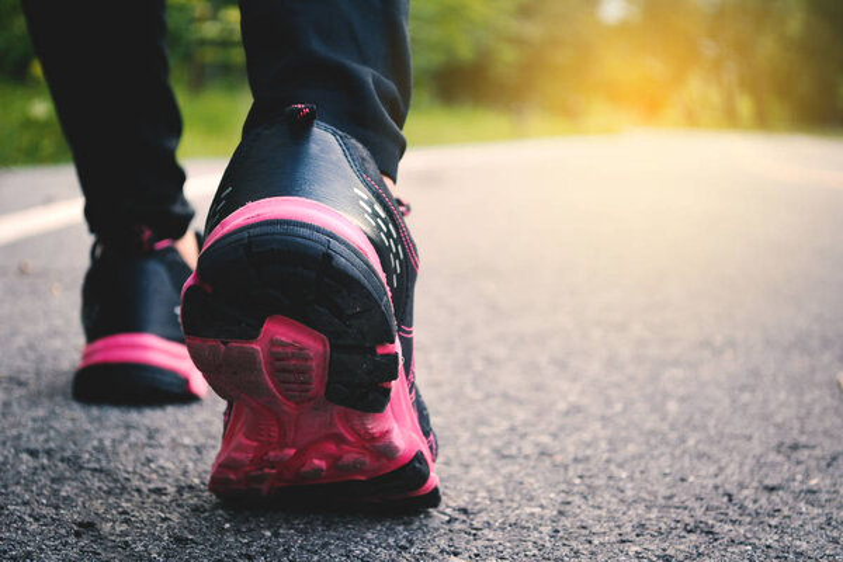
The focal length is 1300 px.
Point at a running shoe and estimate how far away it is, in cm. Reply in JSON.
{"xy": [309, 325], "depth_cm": 49.4}
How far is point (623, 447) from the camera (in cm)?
65.5
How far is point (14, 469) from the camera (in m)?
0.60
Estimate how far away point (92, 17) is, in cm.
69.7
